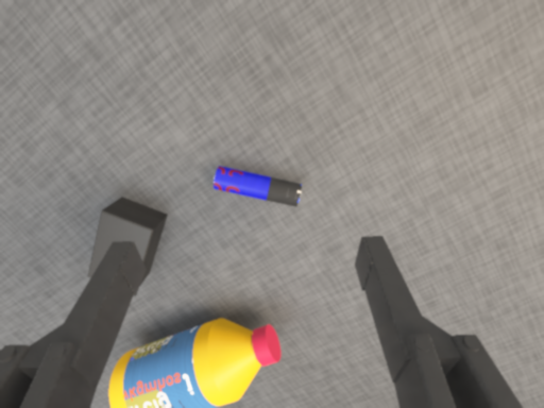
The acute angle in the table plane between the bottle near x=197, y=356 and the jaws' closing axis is 25°.
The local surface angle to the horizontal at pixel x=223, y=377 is 39°.
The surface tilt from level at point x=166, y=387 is 31°.
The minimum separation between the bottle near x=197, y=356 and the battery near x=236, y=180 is 10.7 cm.
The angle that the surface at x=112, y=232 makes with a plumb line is 90°.
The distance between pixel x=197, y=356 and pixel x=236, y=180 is 14.5 cm.
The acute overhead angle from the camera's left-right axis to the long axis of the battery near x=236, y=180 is 12°.
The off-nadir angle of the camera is 22°.
